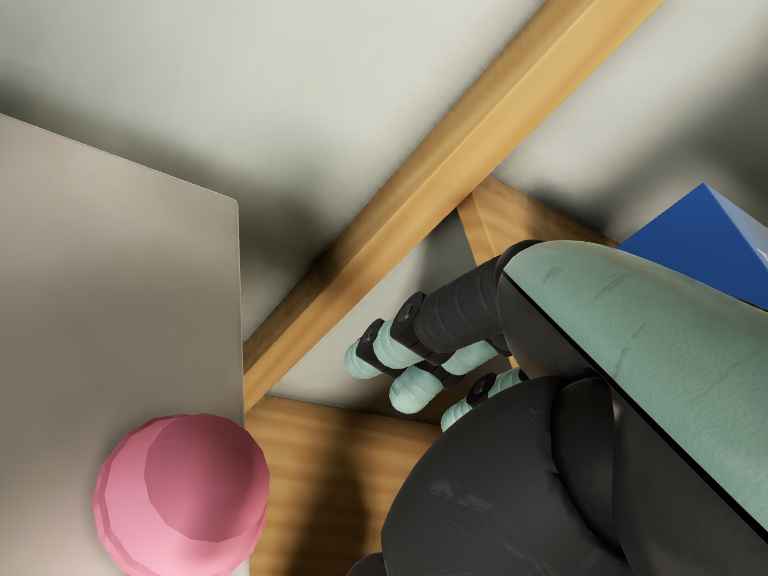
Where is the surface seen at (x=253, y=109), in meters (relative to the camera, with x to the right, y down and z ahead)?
(-0.091, -0.125, 0.416)

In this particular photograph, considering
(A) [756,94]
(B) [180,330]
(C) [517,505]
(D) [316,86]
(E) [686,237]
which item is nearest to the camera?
(C) [517,505]

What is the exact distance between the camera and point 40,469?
9.04 inches

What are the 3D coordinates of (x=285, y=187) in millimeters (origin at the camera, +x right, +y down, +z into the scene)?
(-79, -81, 477)

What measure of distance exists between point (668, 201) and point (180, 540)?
0.535m

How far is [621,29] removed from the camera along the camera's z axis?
0.368m

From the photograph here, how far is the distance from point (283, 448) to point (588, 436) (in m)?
0.668

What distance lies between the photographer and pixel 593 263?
0.321 feet

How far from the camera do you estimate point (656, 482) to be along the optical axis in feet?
0.198

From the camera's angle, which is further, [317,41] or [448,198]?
[448,198]

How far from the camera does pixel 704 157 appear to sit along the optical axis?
0.533m

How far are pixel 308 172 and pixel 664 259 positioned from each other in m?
0.267

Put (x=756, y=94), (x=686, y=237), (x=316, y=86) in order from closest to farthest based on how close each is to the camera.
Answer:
(x=686, y=237)
(x=316, y=86)
(x=756, y=94)

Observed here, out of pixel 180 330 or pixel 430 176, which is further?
pixel 430 176

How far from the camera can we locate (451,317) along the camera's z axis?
14.5 cm

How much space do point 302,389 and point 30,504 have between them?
1.713ft

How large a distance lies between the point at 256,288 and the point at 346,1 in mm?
288

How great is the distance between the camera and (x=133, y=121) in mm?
407

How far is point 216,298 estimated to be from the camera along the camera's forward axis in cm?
33.4

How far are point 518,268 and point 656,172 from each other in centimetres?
48.9

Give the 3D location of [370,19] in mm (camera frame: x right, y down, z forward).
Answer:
(-9, -171, 379)

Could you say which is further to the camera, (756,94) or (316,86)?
(756,94)

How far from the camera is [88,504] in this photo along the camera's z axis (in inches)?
9.16
